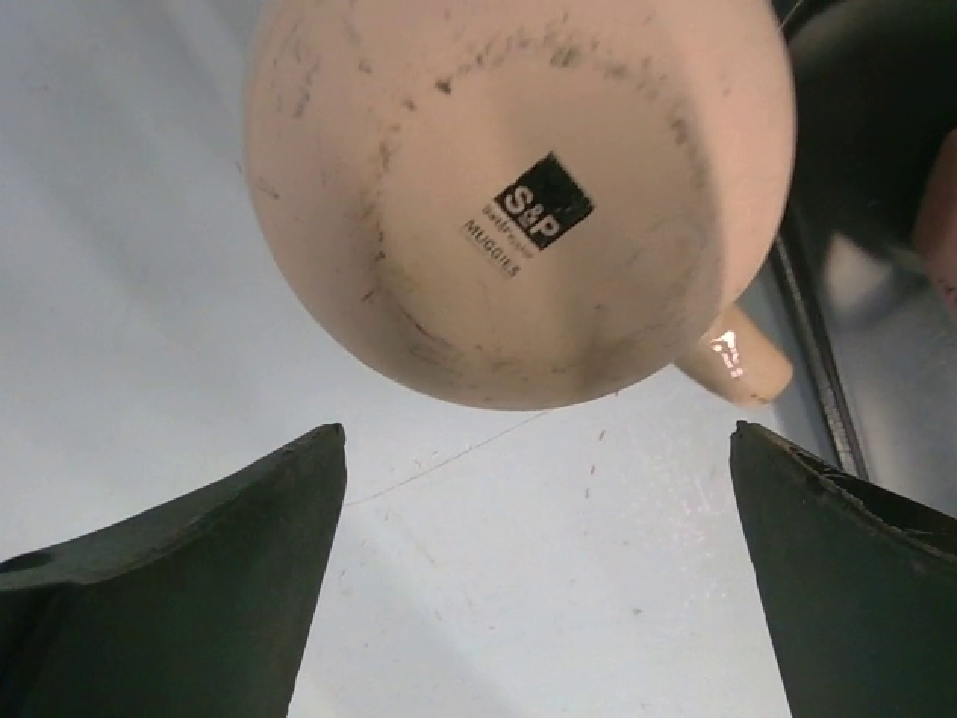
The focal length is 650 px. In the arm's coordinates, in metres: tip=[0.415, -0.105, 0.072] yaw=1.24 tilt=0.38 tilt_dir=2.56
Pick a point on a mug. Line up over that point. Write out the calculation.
Mug: at (520, 149)
Going straight down, the gripper lands at: (520, 325)
Error right in the image: about -0.005 m
Error up in the image: about 0.071 m
Image right, in the arm's axes = (cos(yaw), sin(yaw)) = (cos(1.24), sin(1.24)) = (0.325, 0.946)
Image up, in the arm's axes = (-sin(yaw), cos(yaw)) = (-0.946, 0.325)
Move = error right * image right + error up * image up = -0.005 * (0.325, 0.946) + 0.071 * (-0.946, 0.325) = (-0.069, 0.018) m
Target = tip + move = (0.415, -0.105) + (-0.069, 0.018) = (0.346, -0.087) m
Distance to move = sqrt((-0.069)^2 + 0.018^2) = 0.071 m
Lined up already (within 0.02 m)? 0.071 >= 0.02, so no
